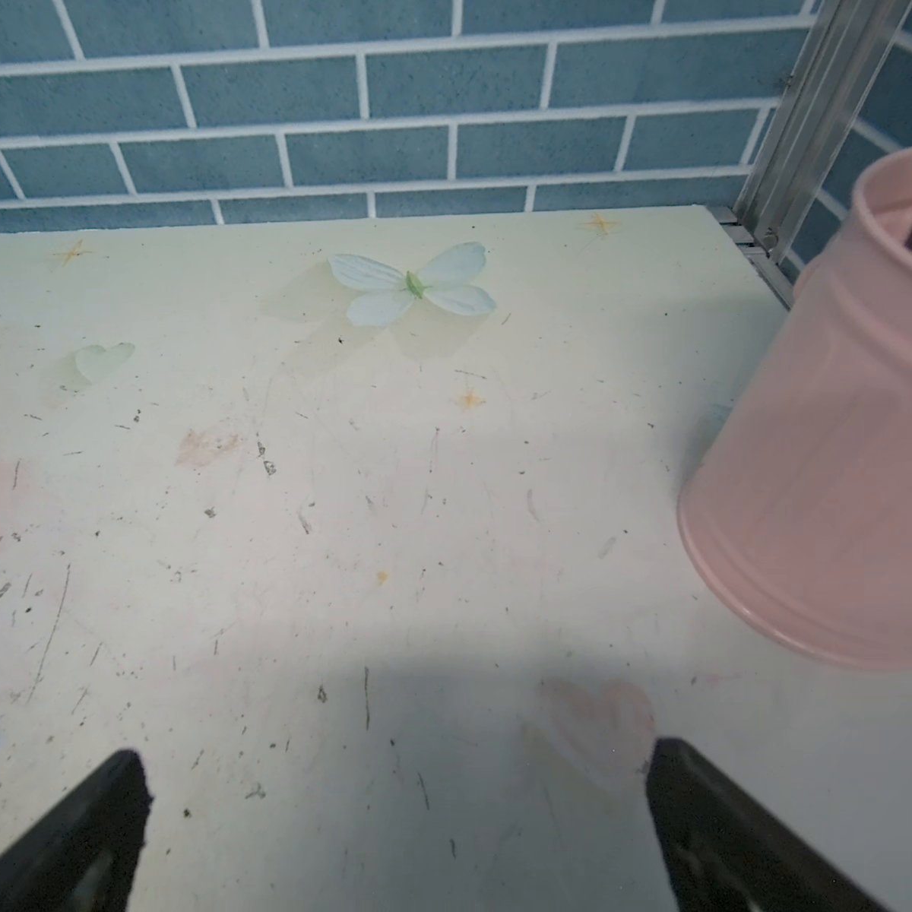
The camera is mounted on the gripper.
Query: Ignoring left-right and up-down, how far ahead of the fingers along the gripper's pointing direction is the pink cup?
Result: approximately 5.0 cm
Query: The pink cup sideways from the fingers: how far?
Result: 12.6 cm right
